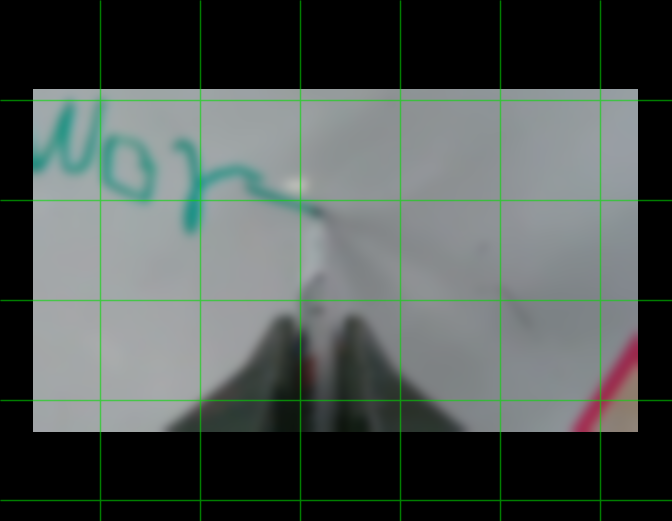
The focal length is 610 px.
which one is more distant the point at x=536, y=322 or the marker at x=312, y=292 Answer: point at x=536, y=322
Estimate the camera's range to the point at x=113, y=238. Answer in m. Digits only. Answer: 0.212
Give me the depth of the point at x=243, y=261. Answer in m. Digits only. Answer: 0.206
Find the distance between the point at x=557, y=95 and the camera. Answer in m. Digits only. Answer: 0.167
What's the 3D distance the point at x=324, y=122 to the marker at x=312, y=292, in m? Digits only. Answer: 0.055
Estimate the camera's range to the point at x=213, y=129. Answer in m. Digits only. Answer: 0.185
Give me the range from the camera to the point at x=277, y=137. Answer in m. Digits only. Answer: 0.183
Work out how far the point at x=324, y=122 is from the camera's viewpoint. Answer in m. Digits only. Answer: 0.178
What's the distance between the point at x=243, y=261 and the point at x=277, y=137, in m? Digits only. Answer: 0.046
